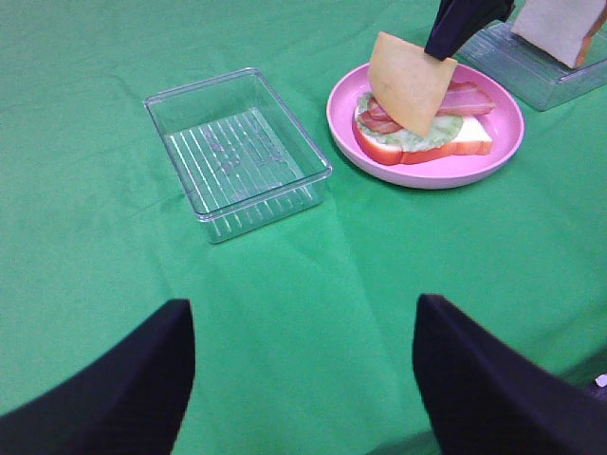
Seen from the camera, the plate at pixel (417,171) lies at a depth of 49.2 cm.
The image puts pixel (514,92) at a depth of 58.2 cm.
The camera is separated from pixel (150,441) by 8.9 cm.
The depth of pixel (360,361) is 36.5 cm.
